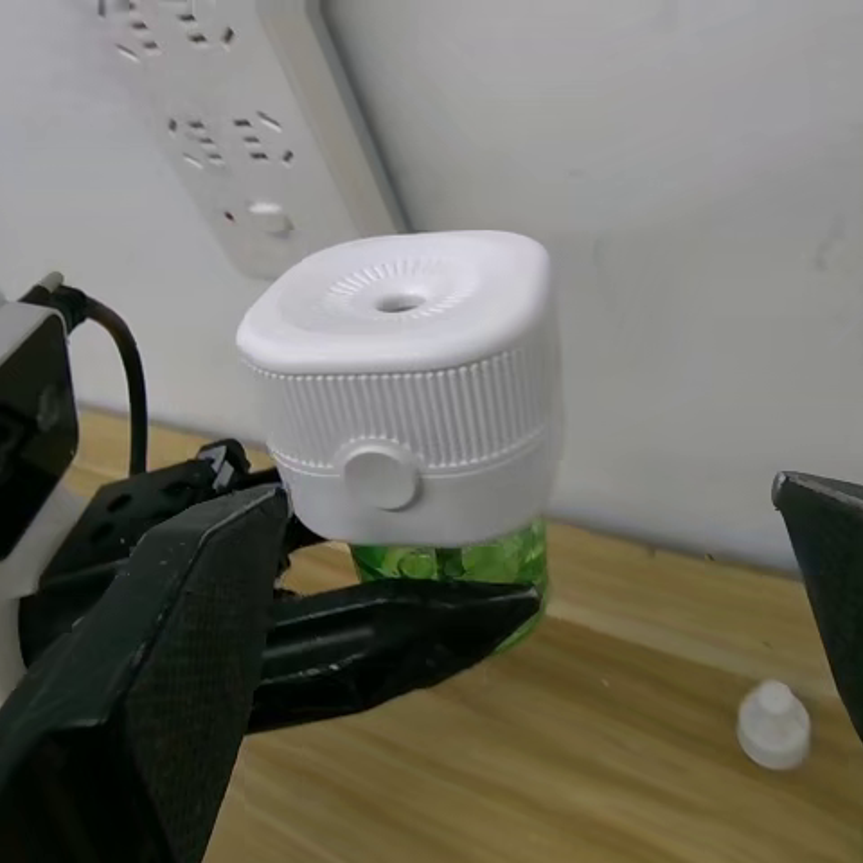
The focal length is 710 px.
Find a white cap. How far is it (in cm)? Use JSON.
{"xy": [774, 723], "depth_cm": 27.0}
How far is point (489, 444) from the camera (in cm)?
11.2
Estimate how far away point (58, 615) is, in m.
0.144
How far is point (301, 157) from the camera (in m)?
0.270
